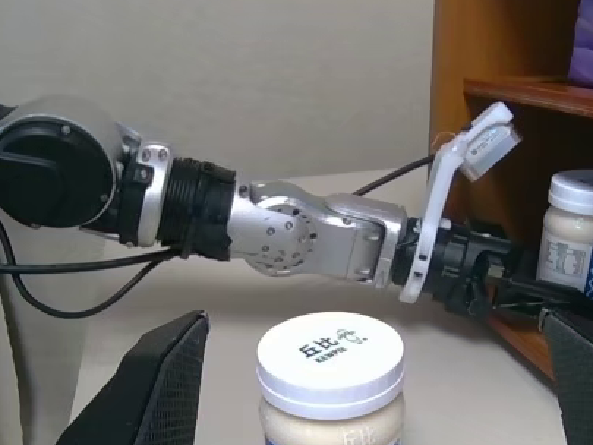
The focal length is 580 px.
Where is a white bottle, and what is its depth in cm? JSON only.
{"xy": [331, 407], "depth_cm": 19.3}
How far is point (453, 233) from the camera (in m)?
0.343
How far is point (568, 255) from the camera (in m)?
0.321
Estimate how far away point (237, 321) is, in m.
0.414
